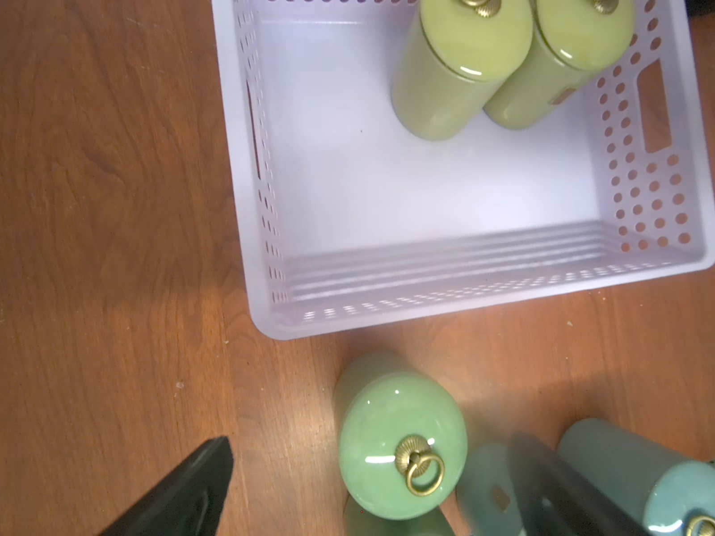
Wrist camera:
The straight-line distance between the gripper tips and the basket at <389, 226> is 19.6 cm.
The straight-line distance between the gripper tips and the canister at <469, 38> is 22.4 cm.
